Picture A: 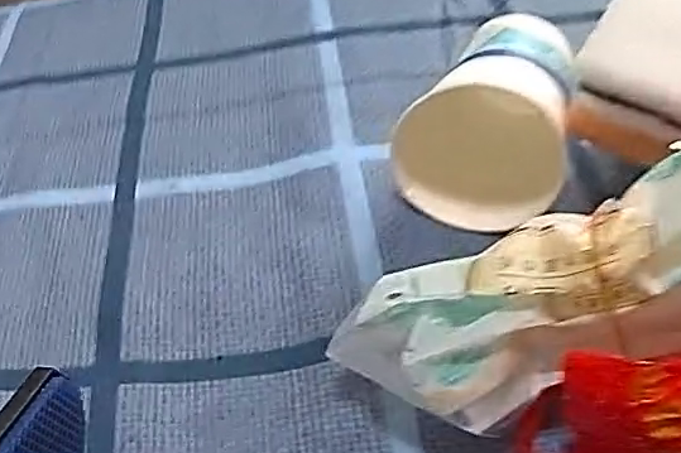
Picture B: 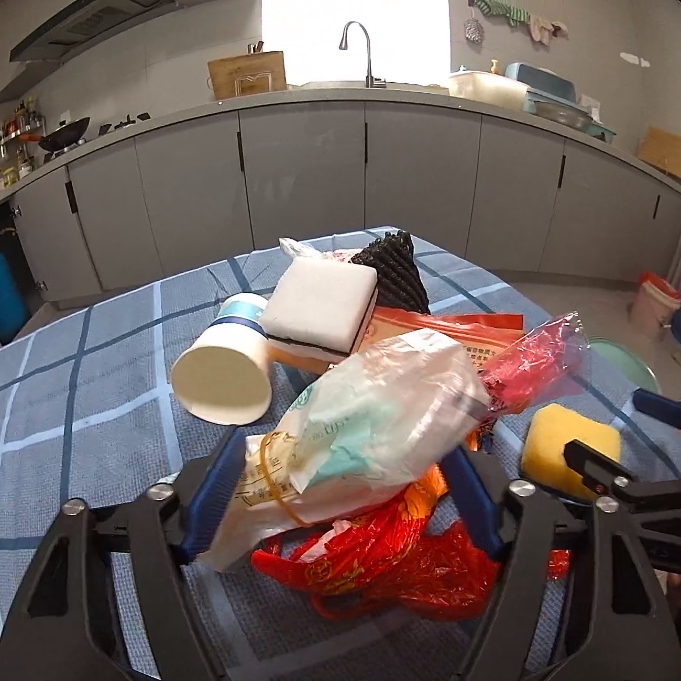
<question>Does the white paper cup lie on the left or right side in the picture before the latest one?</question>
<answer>Right.</answer>
